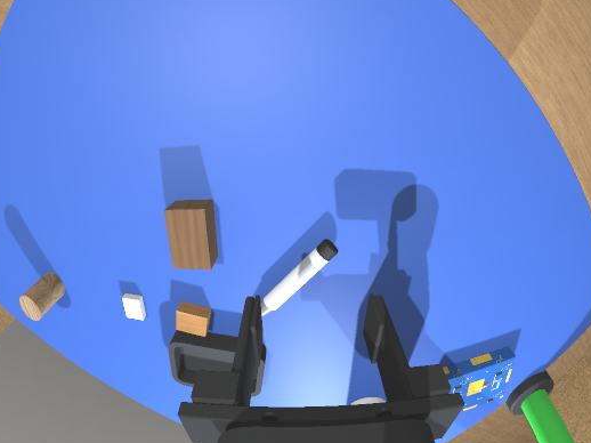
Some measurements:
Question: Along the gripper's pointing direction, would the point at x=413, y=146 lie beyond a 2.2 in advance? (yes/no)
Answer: Yes.

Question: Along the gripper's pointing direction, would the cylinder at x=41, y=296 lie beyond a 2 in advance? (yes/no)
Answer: Yes.

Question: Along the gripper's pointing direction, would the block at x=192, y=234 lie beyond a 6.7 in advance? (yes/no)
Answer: No.

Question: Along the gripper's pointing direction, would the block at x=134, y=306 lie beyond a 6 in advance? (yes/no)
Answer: No.

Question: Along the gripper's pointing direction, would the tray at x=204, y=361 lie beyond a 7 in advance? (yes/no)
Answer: No.

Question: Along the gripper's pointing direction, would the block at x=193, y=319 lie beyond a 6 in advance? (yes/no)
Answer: No.

